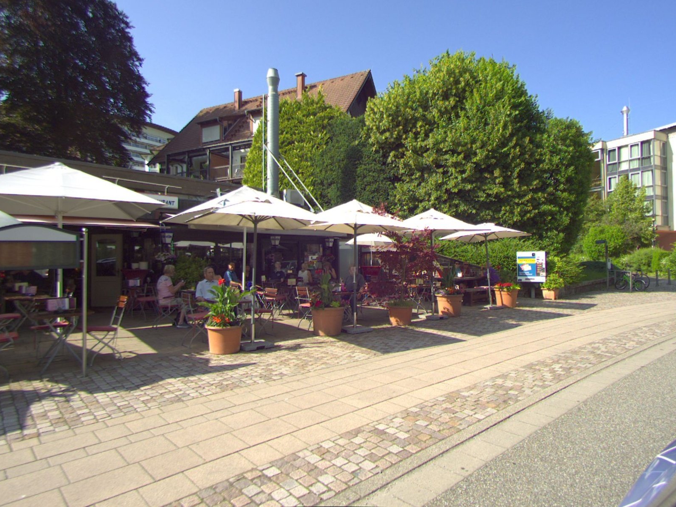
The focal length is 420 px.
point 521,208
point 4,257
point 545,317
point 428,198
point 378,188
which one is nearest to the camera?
point 4,257

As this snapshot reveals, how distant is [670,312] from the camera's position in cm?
1099

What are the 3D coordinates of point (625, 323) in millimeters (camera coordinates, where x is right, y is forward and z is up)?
(6104, 8989, -1433)

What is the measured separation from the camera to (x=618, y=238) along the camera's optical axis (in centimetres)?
3105

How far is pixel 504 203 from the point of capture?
16.7 metres

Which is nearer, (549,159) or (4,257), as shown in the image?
(4,257)

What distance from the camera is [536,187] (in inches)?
668

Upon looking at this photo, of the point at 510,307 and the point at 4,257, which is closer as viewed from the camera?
the point at 4,257

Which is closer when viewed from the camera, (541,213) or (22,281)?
(22,281)

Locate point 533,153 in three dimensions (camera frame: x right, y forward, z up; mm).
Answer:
(7823, 16818, 3862)

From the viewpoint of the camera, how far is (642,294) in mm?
15890

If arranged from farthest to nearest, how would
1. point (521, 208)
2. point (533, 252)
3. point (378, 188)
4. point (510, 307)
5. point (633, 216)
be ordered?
point (633, 216) > point (378, 188) > point (521, 208) > point (533, 252) > point (510, 307)

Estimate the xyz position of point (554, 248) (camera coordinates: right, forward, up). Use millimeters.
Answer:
(8330, 16255, 192)

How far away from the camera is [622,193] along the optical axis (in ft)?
115

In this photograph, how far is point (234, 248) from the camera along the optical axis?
1785 cm

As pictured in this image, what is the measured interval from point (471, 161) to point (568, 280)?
562cm

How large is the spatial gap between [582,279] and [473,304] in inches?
272

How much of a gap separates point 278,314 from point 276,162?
1216cm

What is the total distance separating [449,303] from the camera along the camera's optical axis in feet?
33.8

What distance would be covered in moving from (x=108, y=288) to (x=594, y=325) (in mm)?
12541

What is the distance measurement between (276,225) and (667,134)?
49.4m

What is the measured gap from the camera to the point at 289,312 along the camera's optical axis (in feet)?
36.5

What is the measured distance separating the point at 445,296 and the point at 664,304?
7451 millimetres
